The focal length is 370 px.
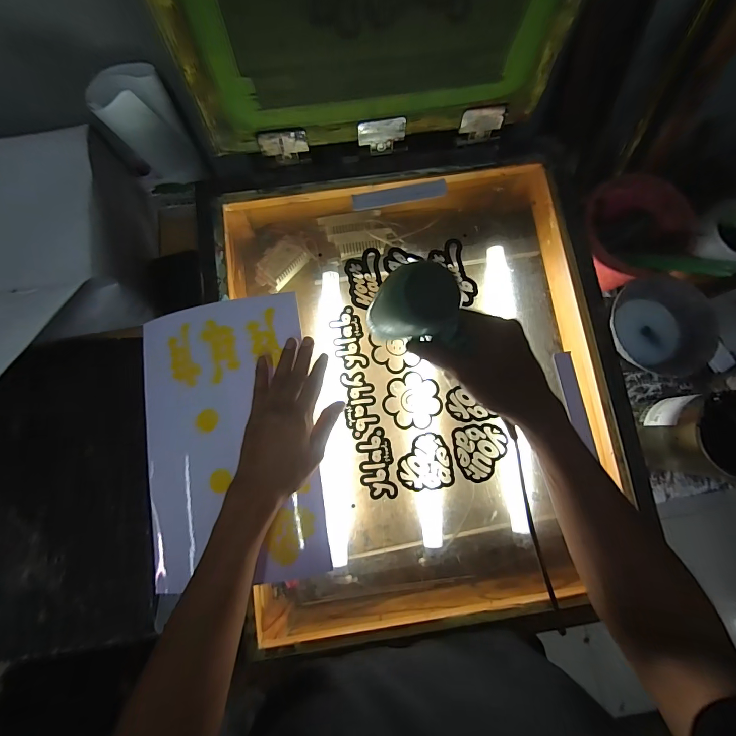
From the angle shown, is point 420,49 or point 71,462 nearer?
point 420,49

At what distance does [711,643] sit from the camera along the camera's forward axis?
0.908 feet

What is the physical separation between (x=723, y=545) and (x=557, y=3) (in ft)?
5.863

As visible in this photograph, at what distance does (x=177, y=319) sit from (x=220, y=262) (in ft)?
0.295

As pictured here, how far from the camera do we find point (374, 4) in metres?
0.329

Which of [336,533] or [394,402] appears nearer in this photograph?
[394,402]

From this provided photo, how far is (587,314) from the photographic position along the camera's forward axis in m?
0.459

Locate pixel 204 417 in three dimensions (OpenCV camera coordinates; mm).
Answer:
(-192, 58, 431)

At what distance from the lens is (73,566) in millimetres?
558

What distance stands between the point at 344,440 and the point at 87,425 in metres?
0.426

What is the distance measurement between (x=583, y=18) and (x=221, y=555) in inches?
28.66

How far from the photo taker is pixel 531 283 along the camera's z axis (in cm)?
60.4

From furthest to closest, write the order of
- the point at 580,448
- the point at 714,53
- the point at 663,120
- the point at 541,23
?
the point at 663,120
the point at 714,53
the point at 541,23
the point at 580,448

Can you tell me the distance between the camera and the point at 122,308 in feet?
1.768

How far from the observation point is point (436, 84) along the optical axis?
41.2cm

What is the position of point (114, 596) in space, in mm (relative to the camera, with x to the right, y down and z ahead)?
(-376, 339, 545)

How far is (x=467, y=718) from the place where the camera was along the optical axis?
24.4 cm

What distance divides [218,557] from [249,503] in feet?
0.171

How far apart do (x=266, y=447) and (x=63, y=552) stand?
0.449 meters

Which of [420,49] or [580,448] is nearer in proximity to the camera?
[580,448]

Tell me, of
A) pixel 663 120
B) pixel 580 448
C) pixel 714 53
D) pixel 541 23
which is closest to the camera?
pixel 580 448

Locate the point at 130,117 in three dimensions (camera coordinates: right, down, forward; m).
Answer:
(-0.284, -0.300, 0.440)

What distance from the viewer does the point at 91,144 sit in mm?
490
